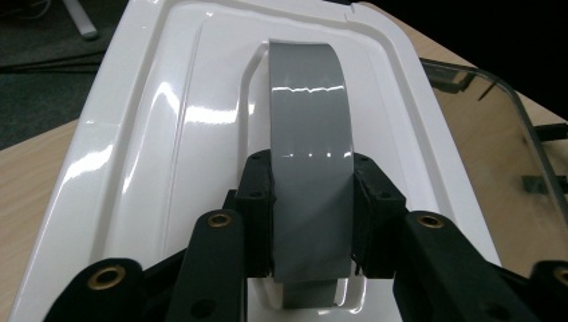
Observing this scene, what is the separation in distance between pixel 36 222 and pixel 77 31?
155.2cm

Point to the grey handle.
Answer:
(308,167)

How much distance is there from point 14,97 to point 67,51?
0.317 m

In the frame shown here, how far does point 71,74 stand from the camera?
4.152ft

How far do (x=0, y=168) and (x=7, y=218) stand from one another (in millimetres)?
66

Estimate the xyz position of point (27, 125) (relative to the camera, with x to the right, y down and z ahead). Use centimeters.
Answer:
(-97.9, -13.6, 110.0)

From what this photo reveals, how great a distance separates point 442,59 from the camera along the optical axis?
1.654ft

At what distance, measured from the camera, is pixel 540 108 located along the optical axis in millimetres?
456

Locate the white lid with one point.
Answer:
(166, 134)

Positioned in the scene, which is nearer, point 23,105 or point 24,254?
point 24,254

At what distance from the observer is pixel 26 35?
4.509ft

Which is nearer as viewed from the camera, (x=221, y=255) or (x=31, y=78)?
(x=221, y=255)

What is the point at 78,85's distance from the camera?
48.70 inches

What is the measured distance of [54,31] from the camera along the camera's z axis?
141.3 centimetres

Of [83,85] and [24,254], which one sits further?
[83,85]

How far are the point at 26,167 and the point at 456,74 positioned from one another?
46.5 cm

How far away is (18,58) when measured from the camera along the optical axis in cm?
128.9

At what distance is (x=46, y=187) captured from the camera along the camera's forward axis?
12.14 inches

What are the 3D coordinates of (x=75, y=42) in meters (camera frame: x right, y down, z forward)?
(-1.000, -0.570, 1.383)
